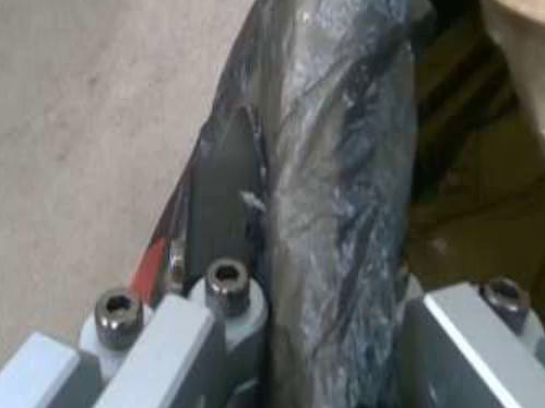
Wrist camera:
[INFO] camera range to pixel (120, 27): 67.3 cm
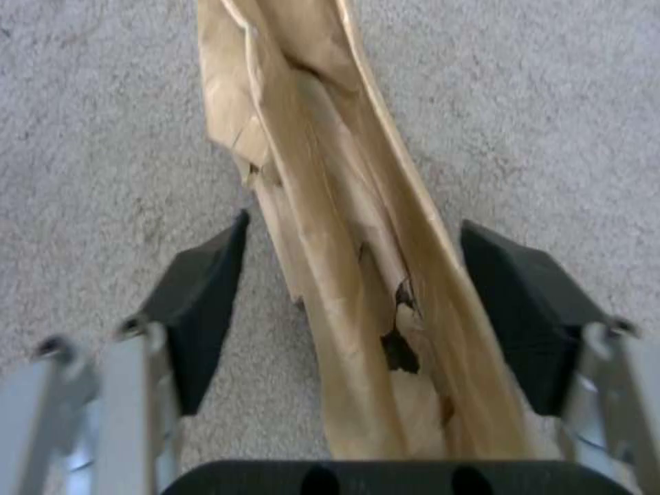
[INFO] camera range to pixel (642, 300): 15.3 cm
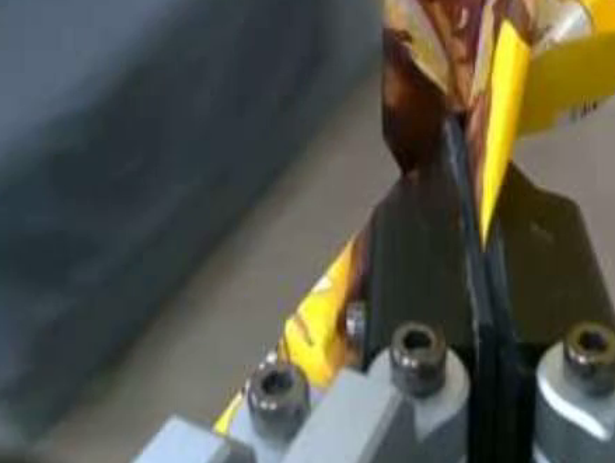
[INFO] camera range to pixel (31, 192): 80.6 cm
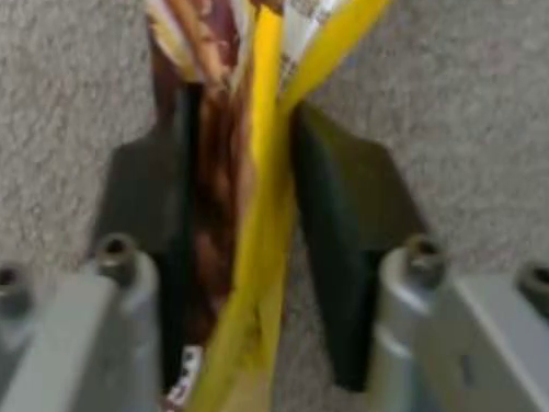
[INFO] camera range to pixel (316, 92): 12.8 cm
